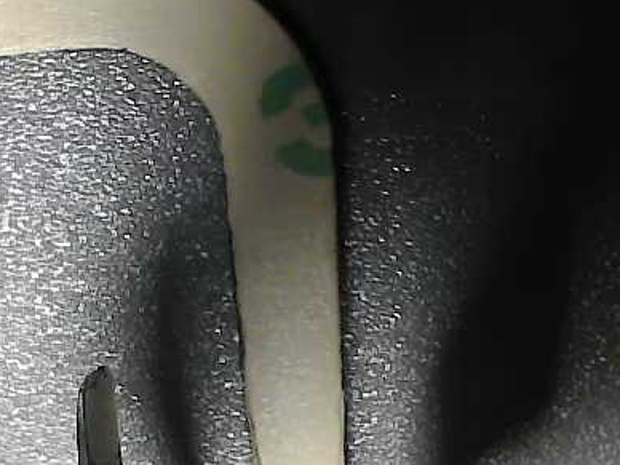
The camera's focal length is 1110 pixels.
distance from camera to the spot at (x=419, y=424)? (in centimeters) Approximately 12.4 cm.
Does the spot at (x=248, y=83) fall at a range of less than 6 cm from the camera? Nope
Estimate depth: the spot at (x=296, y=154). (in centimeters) Its depth is about 10.5 cm.
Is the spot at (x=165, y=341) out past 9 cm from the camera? Yep
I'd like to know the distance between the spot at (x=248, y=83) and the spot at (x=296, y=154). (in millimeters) About 8 mm.
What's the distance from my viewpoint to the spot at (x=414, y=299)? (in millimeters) I'd estimate 115 mm.
